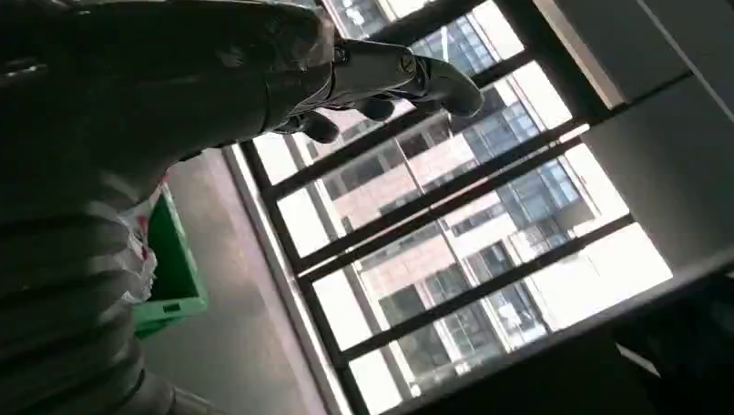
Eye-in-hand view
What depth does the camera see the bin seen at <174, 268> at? 1.4 ft.
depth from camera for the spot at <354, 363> 8.0 ft.
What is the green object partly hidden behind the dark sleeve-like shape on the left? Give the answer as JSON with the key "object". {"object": "plastic bin"}
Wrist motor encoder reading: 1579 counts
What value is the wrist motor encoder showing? The wrist motor encoder reads 1579 counts.
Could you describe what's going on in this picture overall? The view is tilted, with a dark robotic hand and forearm reaching in from the left. Behind it, a bright window with dark frames looks out on buildings, and part of a plastic container shows near the arm.
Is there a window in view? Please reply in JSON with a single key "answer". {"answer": "yes"}
